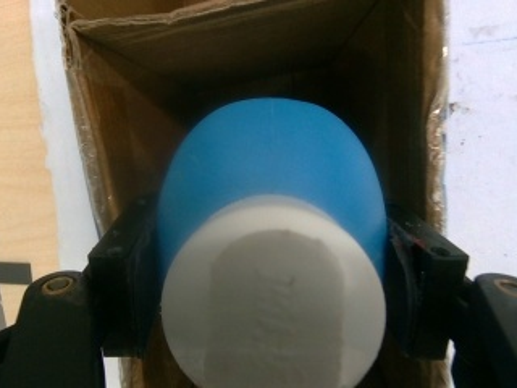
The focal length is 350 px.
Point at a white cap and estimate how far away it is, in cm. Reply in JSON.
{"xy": [275, 304], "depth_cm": 6.0}
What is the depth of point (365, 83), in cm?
14.6
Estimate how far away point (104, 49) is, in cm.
11.3
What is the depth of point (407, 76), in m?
0.10
